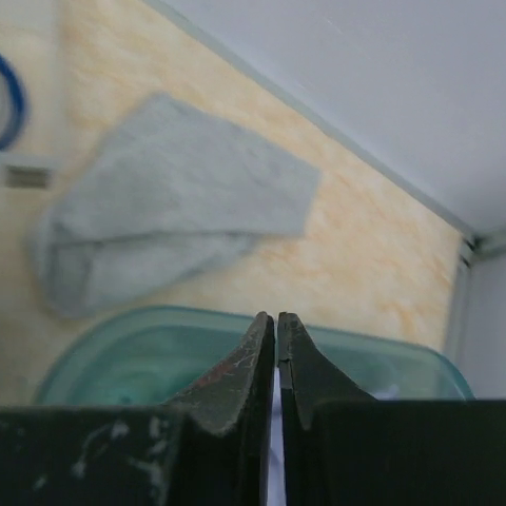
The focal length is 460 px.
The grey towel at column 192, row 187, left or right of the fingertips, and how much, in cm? 7.6cm to the left
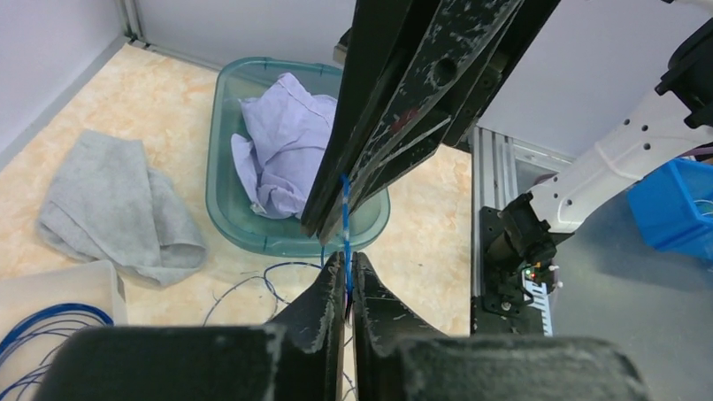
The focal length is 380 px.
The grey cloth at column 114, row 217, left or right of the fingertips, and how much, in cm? 29.8cm to the left
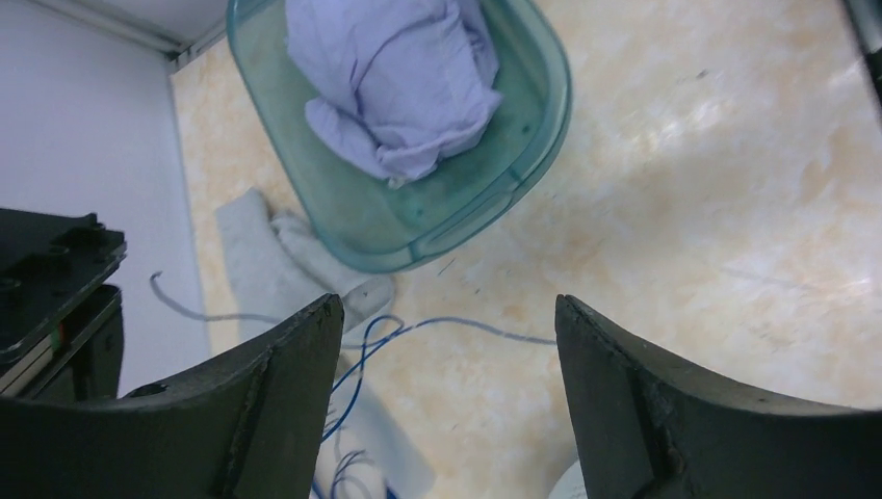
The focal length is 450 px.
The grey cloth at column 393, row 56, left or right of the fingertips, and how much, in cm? 4.5cm to the left
